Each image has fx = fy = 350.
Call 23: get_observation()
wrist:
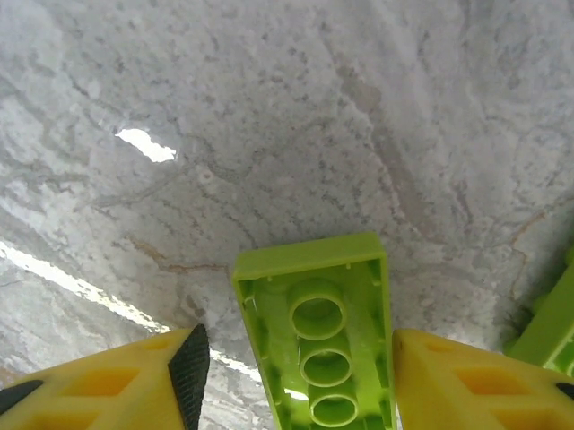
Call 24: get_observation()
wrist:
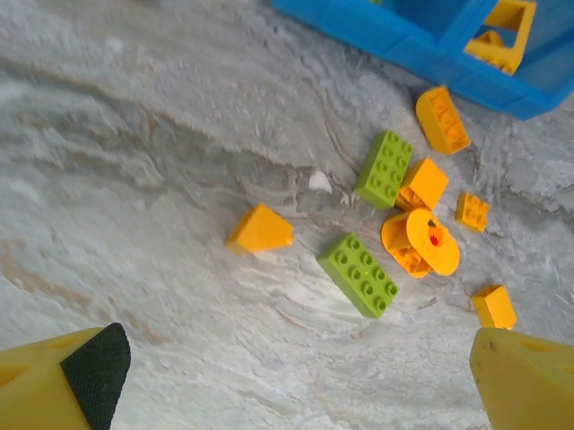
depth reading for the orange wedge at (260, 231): 23 centimeters
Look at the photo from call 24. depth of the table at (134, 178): 23 centimeters
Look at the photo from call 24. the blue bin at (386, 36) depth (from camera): 29 centimeters
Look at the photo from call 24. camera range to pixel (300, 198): 28 centimeters
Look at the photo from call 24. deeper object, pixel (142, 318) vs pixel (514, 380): pixel (142, 318)
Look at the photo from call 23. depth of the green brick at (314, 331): 8 centimeters
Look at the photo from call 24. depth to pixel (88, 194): 22 centimeters
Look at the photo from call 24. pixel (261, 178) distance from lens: 27 centimeters
